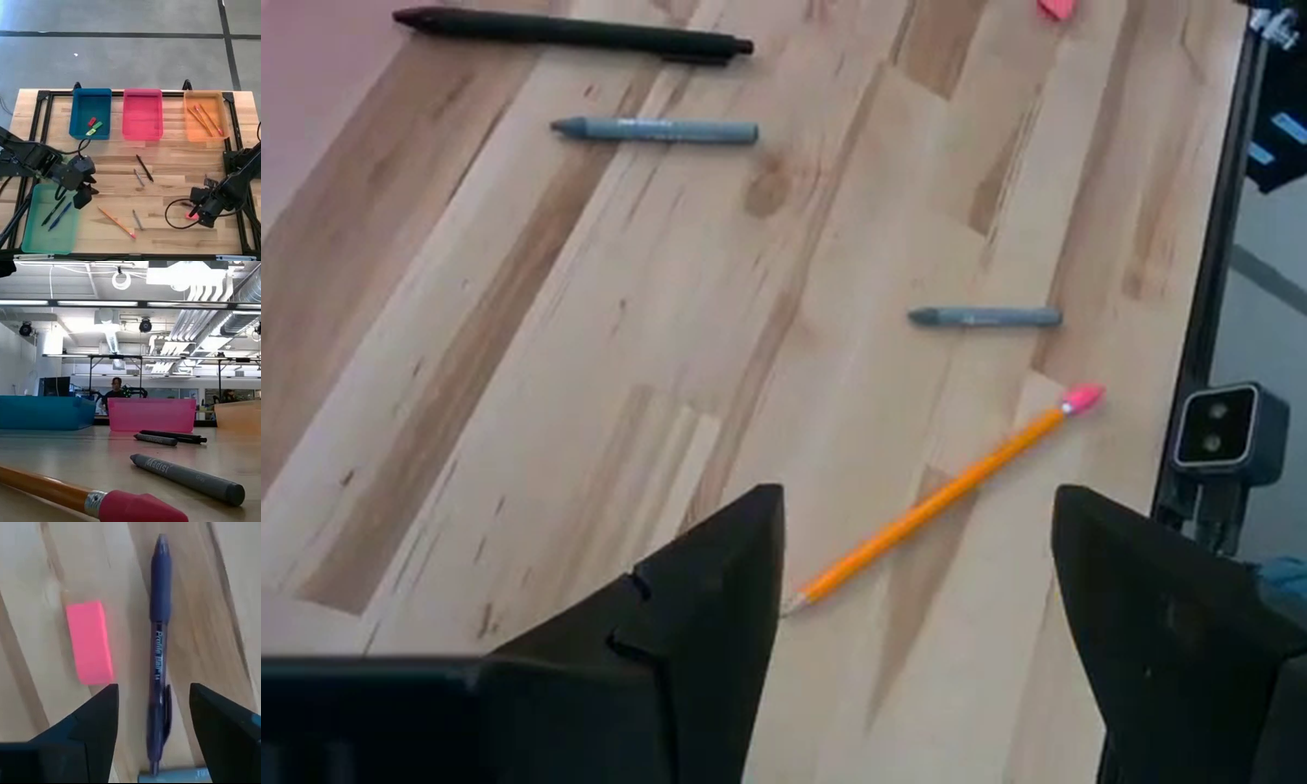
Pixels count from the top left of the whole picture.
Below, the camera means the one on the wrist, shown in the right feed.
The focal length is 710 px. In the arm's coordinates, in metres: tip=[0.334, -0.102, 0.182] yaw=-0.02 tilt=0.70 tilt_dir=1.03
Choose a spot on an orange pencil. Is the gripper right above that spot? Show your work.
Orange pencil: at (942, 499)
Spot straight below the gripper: (708, 552)
Offset right in the picture ≈ 0.104 m
Offset up in the picture ≈ 0.025 m
Picture right, in the arm's axes = (cos(yaw), sin(yaw)) = (cos(-0.02), sin(-0.02)) = (1.000, -0.020)
Picture up, in the arm's axes = (-sin(yaw), cos(yaw)) = (0.020, 1.000)
Move = offset right · picture right + offset up · picture up = 0.104 · (1.000, -0.020) + 0.025 · (0.020, 1.000) = (0.104, 0.023) m
Target = tip + move = (0.334, -0.102) + (0.104, 0.023) = (0.438, -0.079) m
Distance to move = √(0.104² + 0.023²) = 0.107 m
Lined up (within 0.02 m)? 0.107 ≥ 0.02, so no
